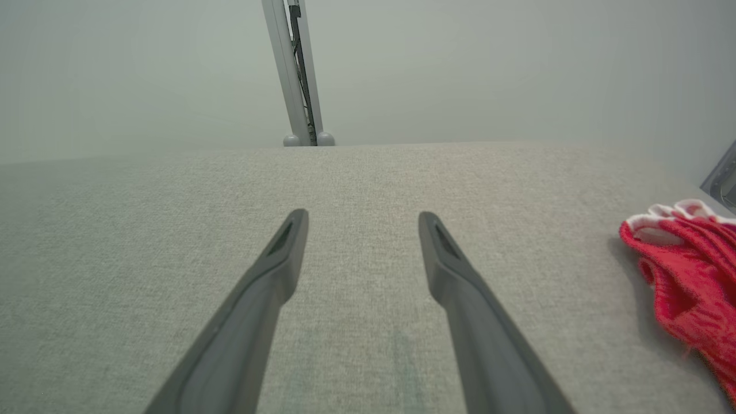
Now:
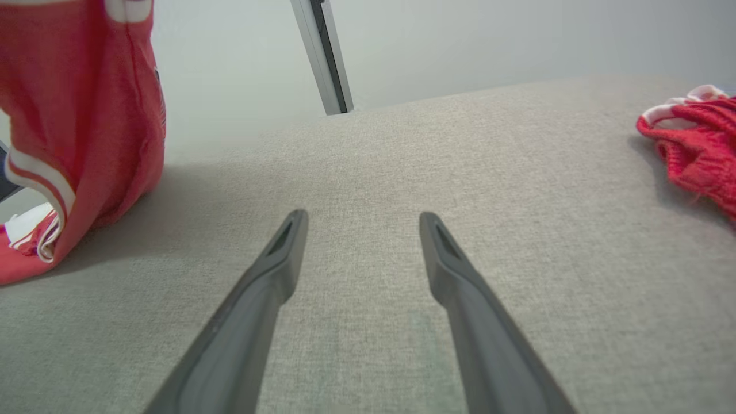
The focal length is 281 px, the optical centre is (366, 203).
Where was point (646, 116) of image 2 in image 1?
[630, 223]
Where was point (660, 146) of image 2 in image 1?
[644, 264]
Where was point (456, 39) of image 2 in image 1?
[435, 76]
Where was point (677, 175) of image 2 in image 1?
[667, 319]
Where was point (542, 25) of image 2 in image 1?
[520, 74]
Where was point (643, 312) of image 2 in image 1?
out of view
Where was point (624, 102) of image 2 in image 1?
[602, 187]
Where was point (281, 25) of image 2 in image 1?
[250, 33]
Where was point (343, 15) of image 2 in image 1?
[320, 34]
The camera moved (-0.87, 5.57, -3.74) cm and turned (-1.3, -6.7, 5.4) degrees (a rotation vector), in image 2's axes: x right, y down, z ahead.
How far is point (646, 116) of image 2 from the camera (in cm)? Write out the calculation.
In image 1: (630, 223)
Lens distortion: too large to triangulate
Depth by eye ≈ 19.7 cm
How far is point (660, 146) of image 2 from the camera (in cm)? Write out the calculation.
In image 1: (644, 264)
Lens distortion: too large to triangulate
Depth by eye ≈ 18.2 cm
